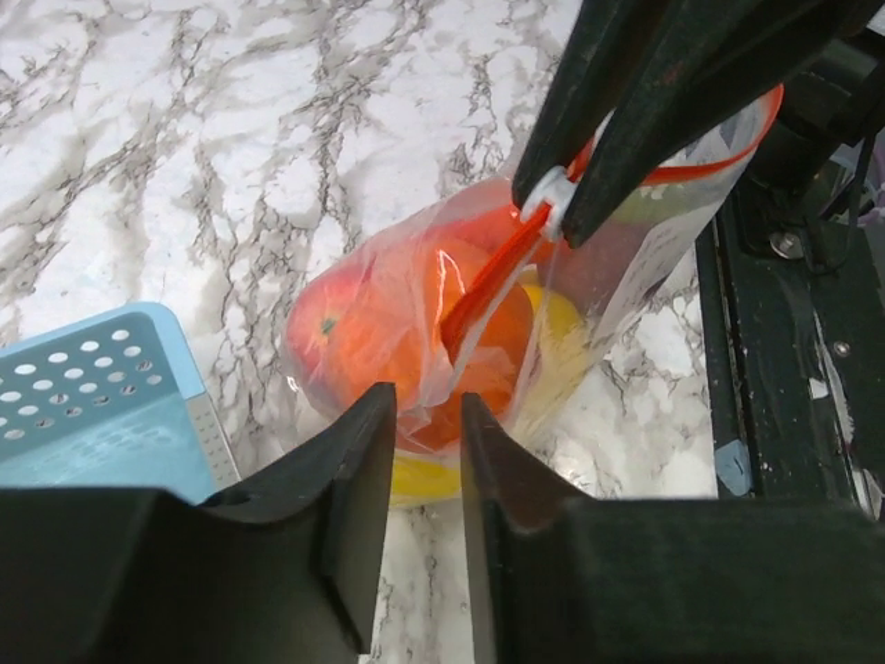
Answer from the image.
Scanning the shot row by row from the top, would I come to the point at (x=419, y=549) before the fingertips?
No.

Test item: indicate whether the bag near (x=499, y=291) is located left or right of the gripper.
right

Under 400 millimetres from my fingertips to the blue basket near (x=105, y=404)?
Yes.

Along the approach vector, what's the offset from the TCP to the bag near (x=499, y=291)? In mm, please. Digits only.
11

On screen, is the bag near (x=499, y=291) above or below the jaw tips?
Above.

